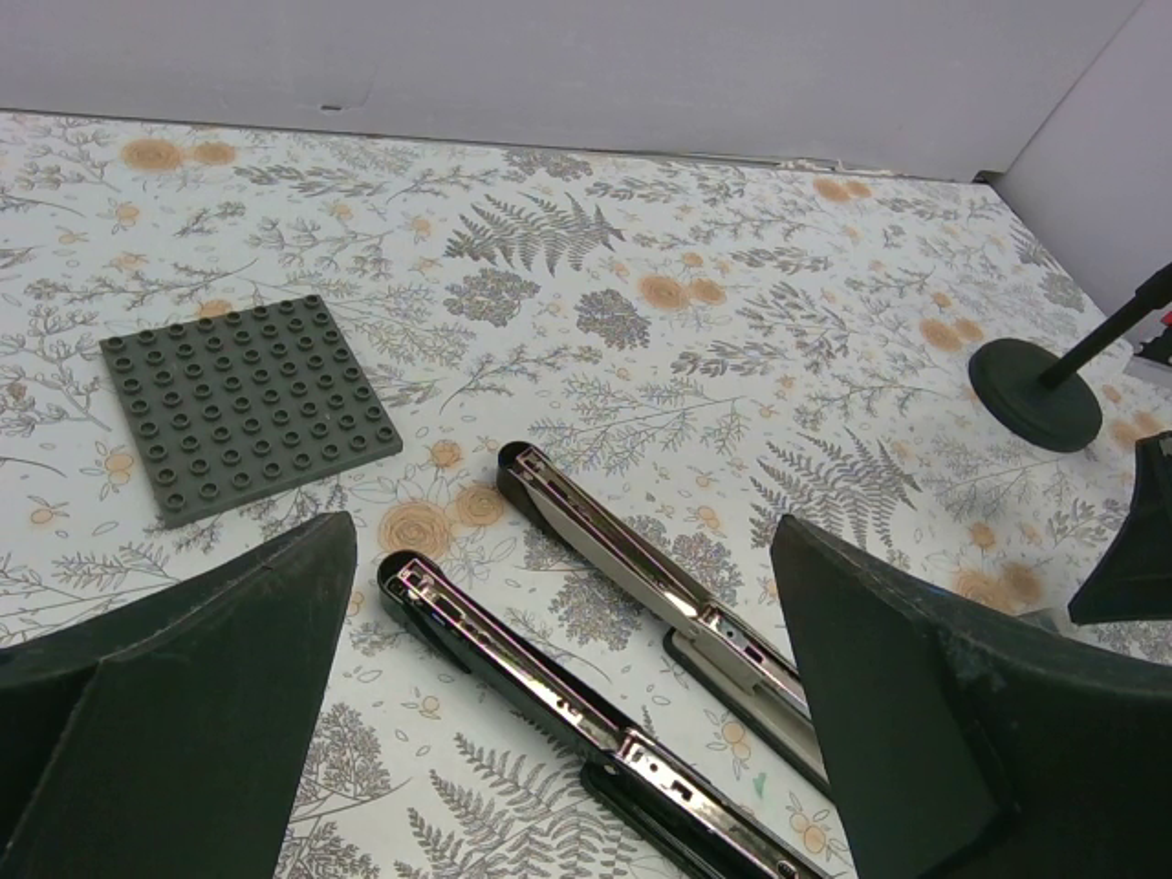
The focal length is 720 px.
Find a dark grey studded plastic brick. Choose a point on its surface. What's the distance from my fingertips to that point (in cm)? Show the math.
Where the fingertips would meet: at (564, 533), depth ≈ 14.9 cm
Dark grey studded plastic brick: at (253, 403), depth ≈ 40.1 cm
Ahead = object depth - fingertip depth = 40.1 - 14.9 = 25.2 cm
Right of the fingertips ≈ -17.7 cm
Down from the fingertips ≈ -4.2 cm
Straight-line distance = √(ahead² + right² + down²) = √(25.2² + (-17.7)² + (-4.2)²) = 31.1 cm
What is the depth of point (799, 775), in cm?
36.6
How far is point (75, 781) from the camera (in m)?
0.07
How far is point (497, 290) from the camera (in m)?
0.52
